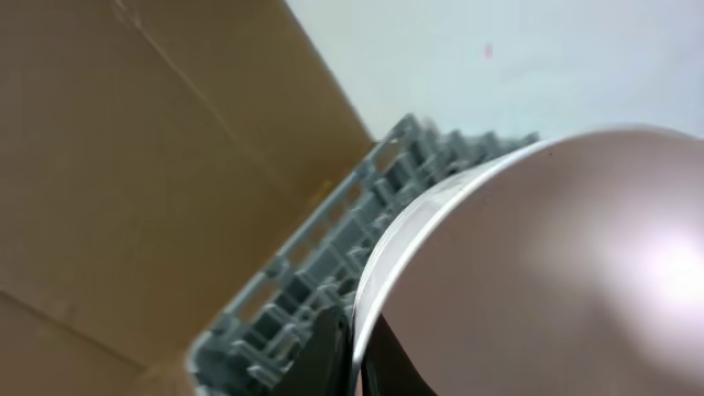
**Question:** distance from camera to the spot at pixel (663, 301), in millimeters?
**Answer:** The spot at pixel (663, 301) sits about 114 mm away.

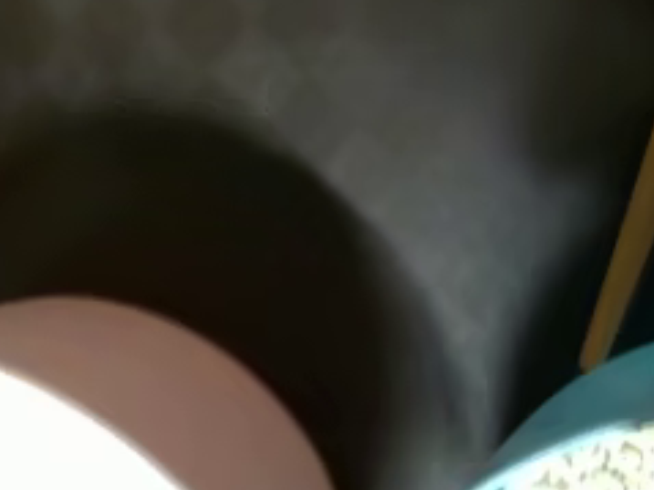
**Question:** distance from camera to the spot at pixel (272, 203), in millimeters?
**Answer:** The spot at pixel (272, 203) sits about 158 mm away.

